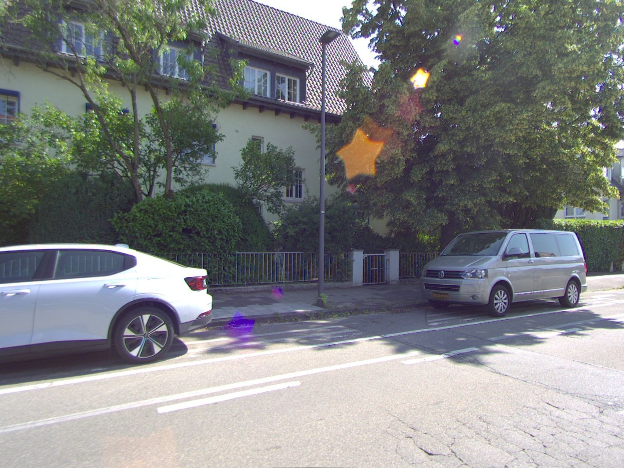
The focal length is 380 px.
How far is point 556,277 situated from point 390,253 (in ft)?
17.0

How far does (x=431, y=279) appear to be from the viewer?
893 cm

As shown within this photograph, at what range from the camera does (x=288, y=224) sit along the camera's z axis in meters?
12.0

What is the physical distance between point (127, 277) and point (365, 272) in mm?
11011

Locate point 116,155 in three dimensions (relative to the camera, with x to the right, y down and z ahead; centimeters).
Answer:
(-538, -209, 1062)

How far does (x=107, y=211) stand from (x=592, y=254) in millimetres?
23006

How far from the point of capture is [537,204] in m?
18.3

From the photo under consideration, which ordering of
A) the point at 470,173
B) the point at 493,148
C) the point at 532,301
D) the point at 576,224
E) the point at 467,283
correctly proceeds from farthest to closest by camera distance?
the point at 576,224 > the point at 470,173 > the point at 493,148 > the point at 532,301 > the point at 467,283

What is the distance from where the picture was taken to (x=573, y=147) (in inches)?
529

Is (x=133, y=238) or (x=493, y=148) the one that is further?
(x=493, y=148)

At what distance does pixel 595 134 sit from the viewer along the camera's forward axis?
1087cm

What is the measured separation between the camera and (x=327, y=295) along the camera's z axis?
393 inches

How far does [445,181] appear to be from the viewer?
12.6m

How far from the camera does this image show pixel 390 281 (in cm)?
1348

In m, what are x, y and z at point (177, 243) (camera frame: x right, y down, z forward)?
(-3.46, 0.23, 9.87)

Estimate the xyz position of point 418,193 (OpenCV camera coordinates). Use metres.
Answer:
(3.58, -1.30, 12.88)

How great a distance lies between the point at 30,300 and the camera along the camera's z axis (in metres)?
4.29

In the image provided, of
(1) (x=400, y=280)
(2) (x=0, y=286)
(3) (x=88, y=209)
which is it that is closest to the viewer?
(2) (x=0, y=286)

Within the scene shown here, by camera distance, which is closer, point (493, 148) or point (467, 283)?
point (467, 283)

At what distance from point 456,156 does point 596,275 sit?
432 inches

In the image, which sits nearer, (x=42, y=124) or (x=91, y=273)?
(x=91, y=273)

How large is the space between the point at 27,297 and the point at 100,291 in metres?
0.72

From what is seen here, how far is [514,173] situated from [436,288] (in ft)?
23.4
